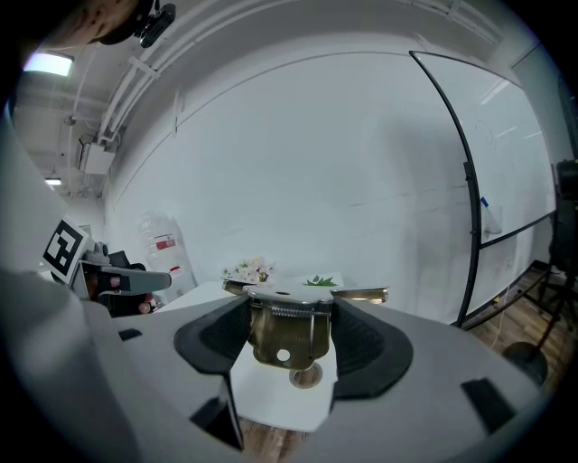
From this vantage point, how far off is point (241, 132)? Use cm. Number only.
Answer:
74.7
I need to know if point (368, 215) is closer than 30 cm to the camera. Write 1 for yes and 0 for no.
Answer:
0
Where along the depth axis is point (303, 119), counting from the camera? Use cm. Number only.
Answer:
65.5
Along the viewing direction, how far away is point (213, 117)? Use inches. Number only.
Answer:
30.9
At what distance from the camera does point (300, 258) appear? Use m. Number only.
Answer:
0.734
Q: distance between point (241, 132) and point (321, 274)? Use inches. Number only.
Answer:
39.1
